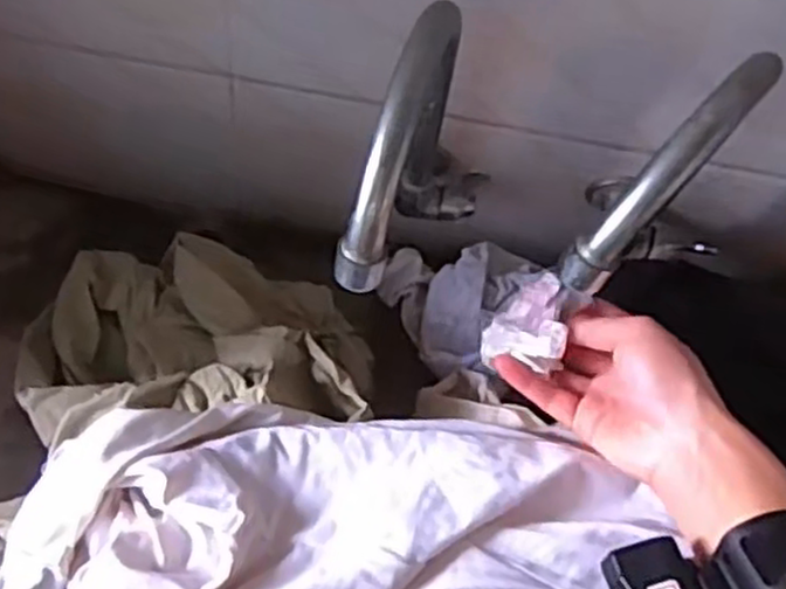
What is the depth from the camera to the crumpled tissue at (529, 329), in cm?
49.4
